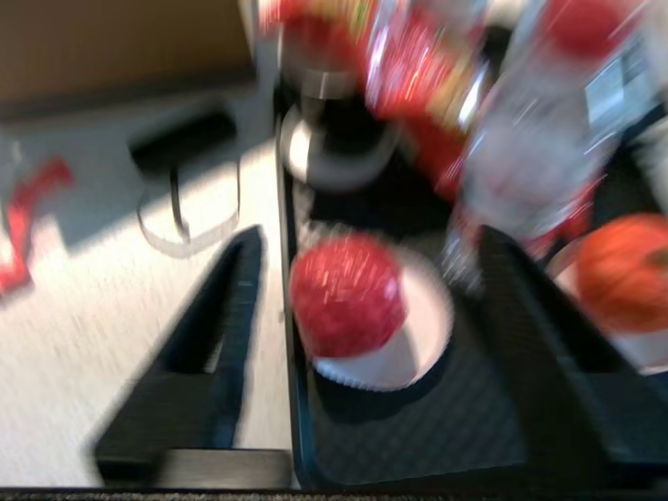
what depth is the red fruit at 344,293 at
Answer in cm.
26.5 centimeters
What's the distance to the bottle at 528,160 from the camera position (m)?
0.212 meters
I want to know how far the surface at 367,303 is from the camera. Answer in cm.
26.6 centimeters
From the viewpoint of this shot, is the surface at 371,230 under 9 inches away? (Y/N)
N
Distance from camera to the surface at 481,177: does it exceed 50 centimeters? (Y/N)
N
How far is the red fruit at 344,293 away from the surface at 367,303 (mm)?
15 millimeters
